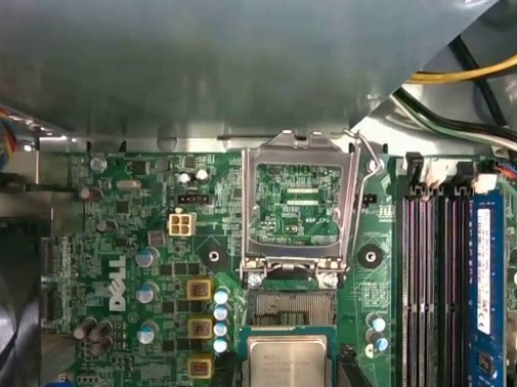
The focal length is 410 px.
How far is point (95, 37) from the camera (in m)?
0.085
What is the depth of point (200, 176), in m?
0.183
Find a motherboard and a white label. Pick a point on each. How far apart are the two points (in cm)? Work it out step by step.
Motherboard: at (283, 257), depth ~ 19.1 cm
White label: at (483, 237), depth ~ 17.5 cm
Offset across the image ~ 8.7 cm
Depth offset = 19.1 - 17.5 = 1.6 cm
Total distance = sqrt(offset across the image**2 + depth offset**2) = sqrt(8.7**2 + 1.6**2) = 8.8 cm
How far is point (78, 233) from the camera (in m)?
0.192
